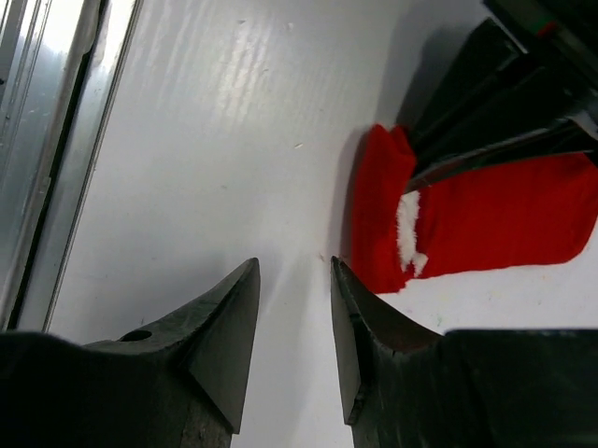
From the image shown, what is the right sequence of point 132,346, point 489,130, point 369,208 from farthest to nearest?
1. point 369,208
2. point 489,130
3. point 132,346

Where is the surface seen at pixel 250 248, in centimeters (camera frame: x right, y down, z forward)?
(-2.6, 1.3, 17.3)

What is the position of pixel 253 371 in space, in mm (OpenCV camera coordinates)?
(-27, 77, 190)

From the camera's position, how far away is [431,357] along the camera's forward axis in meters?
0.039

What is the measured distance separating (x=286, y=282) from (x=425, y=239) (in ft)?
0.271

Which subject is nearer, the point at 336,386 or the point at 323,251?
the point at 323,251

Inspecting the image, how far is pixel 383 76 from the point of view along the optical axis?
0.599 feet

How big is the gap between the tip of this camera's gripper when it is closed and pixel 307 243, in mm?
38

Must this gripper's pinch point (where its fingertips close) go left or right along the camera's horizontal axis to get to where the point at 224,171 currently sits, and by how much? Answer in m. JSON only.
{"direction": "left", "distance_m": 0.030}

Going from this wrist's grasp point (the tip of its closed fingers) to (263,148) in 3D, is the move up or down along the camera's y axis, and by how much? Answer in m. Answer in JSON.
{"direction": "up", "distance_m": 0.051}

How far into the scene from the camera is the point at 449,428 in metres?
0.035

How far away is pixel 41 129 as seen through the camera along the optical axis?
0.128 m

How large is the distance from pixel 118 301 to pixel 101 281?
0.011 metres

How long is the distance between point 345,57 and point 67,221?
0.452 feet

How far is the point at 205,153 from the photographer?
15.5cm

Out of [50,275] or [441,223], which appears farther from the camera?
[441,223]

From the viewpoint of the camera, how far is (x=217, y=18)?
145 mm

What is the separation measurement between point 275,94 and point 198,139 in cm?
3.9

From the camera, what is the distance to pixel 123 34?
0.434 ft

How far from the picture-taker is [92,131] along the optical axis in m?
0.135

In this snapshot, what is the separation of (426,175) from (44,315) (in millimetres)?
172

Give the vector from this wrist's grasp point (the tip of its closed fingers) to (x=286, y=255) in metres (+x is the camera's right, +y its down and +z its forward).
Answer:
(-0.005, -0.002, 0.033)

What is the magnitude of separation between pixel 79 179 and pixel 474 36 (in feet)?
0.543

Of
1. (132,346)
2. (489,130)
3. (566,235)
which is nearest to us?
(132,346)

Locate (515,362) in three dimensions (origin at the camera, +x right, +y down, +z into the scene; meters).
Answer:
(0.019, 0.013, 0.033)

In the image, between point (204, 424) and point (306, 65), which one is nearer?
point (204, 424)

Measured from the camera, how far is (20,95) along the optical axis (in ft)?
0.403
